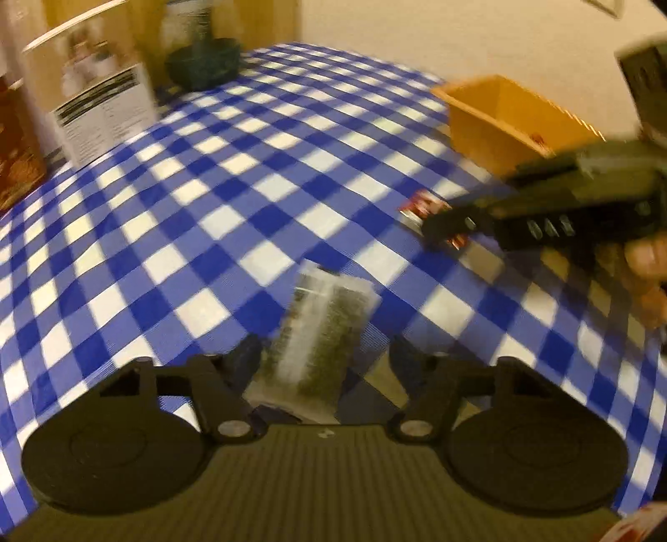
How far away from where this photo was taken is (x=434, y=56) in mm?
428

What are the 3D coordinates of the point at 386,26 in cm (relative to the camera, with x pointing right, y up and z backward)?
(11.3, 43.5, -44.3)

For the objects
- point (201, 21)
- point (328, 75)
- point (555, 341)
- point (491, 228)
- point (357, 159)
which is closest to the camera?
point (491, 228)

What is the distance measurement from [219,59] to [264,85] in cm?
8.4

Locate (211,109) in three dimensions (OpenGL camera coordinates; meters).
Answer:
(-0.148, 0.200, -0.351)

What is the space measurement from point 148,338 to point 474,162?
328 millimetres

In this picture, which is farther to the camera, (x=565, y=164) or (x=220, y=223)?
(x=220, y=223)

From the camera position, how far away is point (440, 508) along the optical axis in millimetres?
37

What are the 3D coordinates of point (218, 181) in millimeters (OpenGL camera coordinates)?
(-95, 73, -261)

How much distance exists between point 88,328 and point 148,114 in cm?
28.8

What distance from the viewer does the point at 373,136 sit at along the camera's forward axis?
309 millimetres

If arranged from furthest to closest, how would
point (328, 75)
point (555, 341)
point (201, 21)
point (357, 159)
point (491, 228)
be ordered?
point (328, 75)
point (201, 21)
point (357, 159)
point (555, 341)
point (491, 228)

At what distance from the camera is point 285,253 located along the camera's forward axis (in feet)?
0.695

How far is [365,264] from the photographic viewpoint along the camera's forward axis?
20.7 cm

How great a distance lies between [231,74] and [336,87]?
0.550 feet

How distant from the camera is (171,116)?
345 mm

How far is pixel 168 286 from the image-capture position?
194 millimetres

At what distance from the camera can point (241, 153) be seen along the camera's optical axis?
0.938 ft

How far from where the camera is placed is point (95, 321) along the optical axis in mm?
172

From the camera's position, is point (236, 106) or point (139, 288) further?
point (236, 106)

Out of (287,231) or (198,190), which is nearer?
(287,231)

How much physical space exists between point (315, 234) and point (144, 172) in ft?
0.655

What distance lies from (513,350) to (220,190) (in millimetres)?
255
